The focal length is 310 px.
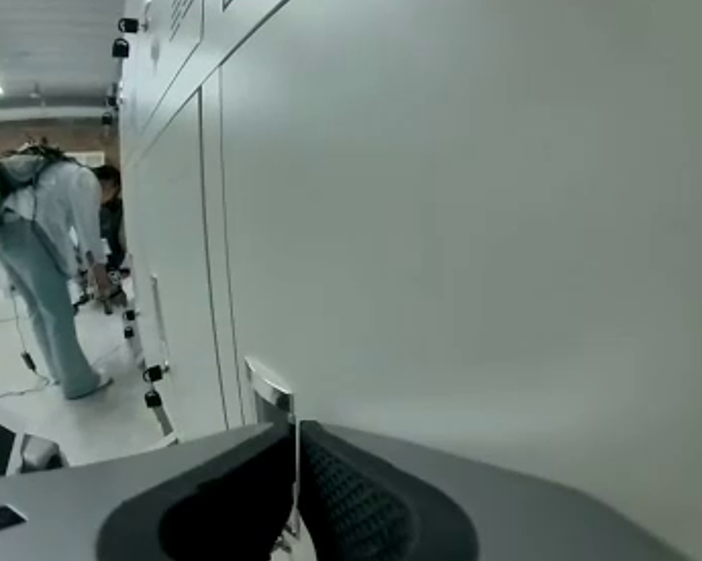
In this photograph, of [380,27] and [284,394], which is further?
[284,394]

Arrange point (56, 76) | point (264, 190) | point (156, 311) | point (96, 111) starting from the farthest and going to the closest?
point (96, 111)
point (56, 76)
point (156, 311)
point (264, 190)

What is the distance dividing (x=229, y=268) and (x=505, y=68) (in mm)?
155

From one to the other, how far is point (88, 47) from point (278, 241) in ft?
15.181

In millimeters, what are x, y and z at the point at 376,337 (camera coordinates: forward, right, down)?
(92, 8, 17)

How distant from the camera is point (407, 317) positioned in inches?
3.26

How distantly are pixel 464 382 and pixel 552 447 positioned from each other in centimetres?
2.5

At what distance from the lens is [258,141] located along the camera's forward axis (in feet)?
0.398

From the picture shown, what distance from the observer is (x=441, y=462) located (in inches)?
3.35

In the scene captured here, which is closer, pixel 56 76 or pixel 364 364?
pixel 364 364

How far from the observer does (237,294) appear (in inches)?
6.33

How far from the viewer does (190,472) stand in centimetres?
6.4

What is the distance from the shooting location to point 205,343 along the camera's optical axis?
22.3 cm

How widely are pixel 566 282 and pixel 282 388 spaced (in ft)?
0.396

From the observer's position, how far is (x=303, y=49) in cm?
9.2

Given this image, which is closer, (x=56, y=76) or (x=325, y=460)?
(x=325, y=460)

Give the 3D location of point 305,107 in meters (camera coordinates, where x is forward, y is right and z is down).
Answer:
(0.097, -0.014, -0.060)

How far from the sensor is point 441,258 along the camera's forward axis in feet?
0.239

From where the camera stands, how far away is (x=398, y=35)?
67 mm

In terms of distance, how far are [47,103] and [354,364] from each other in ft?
19.151

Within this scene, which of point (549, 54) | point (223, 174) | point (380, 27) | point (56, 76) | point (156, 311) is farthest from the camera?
point (56, 76)

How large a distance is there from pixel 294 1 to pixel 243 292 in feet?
0.442

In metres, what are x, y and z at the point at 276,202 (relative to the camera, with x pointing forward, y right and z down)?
(0.119, -0.029, -0.031)
